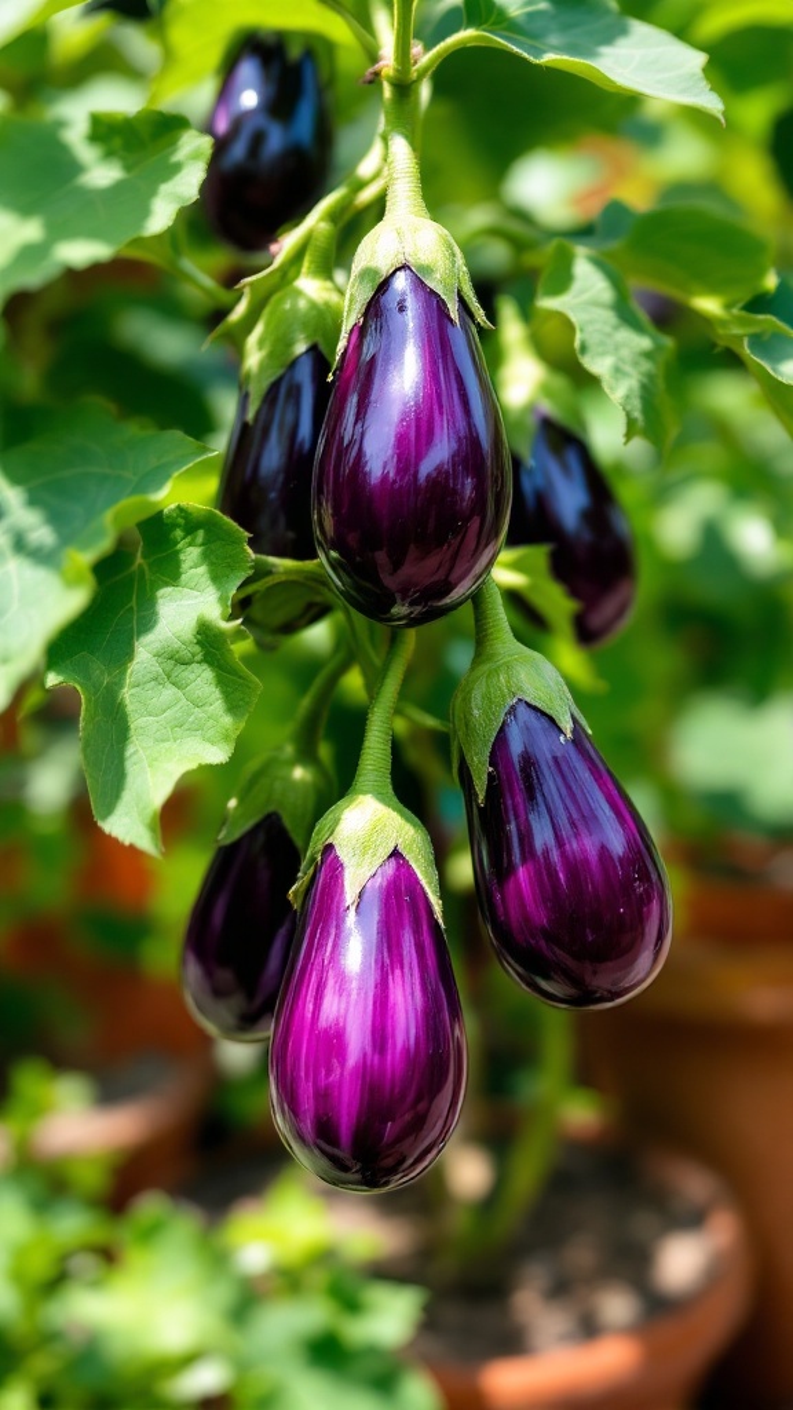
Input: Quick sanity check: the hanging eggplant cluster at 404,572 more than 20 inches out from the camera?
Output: yes
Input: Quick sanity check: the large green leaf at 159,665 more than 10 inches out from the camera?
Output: yes
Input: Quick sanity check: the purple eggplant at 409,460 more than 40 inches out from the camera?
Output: no
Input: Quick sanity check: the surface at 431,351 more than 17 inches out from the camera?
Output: yes
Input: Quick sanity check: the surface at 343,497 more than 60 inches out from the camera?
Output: no
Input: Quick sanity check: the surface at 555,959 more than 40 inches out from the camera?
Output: no
